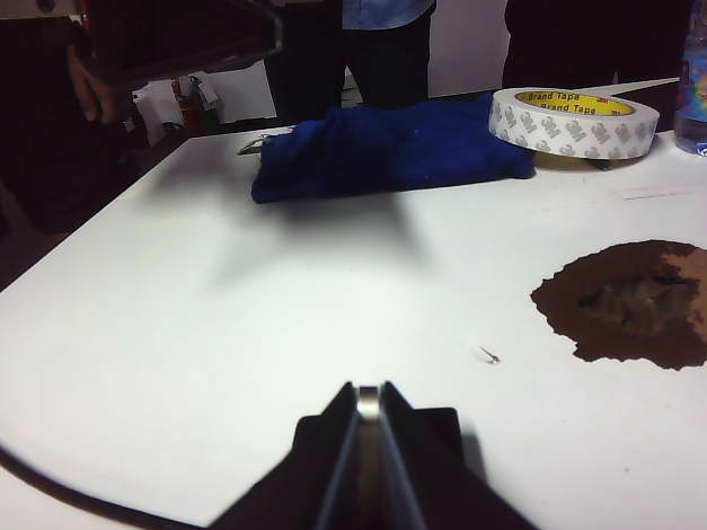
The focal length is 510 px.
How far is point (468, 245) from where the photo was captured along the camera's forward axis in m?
0.288

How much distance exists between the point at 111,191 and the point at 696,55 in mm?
819

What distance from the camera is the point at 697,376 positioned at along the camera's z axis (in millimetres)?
190

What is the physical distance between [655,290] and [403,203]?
161 mm

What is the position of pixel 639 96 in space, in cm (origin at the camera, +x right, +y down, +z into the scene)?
(24.9, -14.7, 44.5)

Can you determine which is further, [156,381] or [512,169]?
[512,169]

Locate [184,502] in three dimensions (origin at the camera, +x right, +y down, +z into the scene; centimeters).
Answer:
(-5.6, 7.8, 17.1)

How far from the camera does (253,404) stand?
204 mm

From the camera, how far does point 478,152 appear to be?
36.4 cm

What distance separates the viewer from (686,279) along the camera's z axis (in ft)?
0.787

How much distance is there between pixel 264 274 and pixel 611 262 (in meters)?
0.182

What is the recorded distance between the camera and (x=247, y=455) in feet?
0.603

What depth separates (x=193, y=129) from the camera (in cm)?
272.2

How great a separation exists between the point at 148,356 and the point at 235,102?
2.763m

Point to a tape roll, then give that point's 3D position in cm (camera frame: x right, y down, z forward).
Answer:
(577,121), at (14.7, -9.4, 33.5)

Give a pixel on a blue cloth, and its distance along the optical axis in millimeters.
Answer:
(386, 146), 400 millimeters

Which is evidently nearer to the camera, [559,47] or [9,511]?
[9,511]

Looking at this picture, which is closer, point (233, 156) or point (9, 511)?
point (9, 511)

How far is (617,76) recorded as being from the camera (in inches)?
31.00
